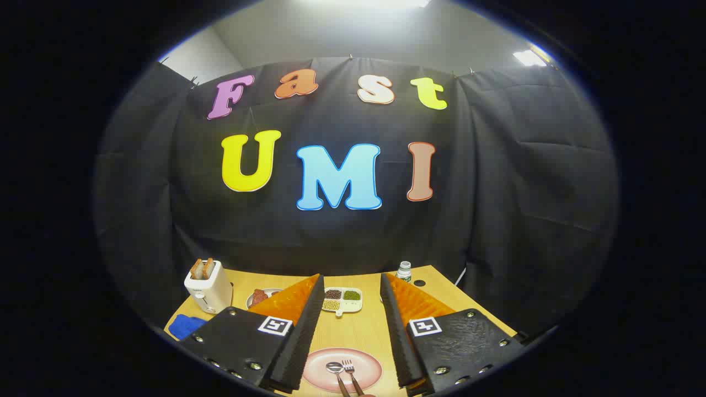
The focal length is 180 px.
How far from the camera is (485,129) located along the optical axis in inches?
20.09

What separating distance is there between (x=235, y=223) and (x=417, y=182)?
2.042 ft

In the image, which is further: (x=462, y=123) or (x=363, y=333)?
(x=462, y=123)

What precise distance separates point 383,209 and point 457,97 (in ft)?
2.115

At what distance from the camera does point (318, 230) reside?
53.1 centimetres

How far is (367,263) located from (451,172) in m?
0.483

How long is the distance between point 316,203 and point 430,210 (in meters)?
0.384

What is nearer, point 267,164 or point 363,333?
point 363,333

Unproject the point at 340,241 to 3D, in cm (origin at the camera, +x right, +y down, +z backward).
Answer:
(-5.7, 14.5, -54.7)

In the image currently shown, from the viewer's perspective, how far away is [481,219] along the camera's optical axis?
55.2 cm

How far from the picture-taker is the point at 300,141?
48.7cm

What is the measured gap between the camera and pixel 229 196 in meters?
0.465

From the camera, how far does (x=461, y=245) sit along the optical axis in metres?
0.627

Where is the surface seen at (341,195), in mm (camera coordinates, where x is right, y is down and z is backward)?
(-50, -21, -524)

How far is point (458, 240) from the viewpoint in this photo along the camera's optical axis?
0.622m

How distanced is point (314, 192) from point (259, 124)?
0.320 m

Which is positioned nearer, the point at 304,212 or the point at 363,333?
the point at 363,333

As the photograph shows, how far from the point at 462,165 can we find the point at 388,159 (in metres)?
0.301

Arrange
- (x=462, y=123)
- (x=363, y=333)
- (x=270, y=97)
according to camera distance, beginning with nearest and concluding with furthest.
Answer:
(x=363, y=333) → (x=270, y=97) → (x=462, y=123)

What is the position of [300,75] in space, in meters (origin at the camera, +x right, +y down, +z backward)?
(-0.205, -0.515, -0.445)

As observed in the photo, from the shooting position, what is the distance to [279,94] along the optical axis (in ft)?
1.468

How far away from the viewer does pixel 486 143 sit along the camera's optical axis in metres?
0.518

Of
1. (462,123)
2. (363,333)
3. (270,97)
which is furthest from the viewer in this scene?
(462,123)
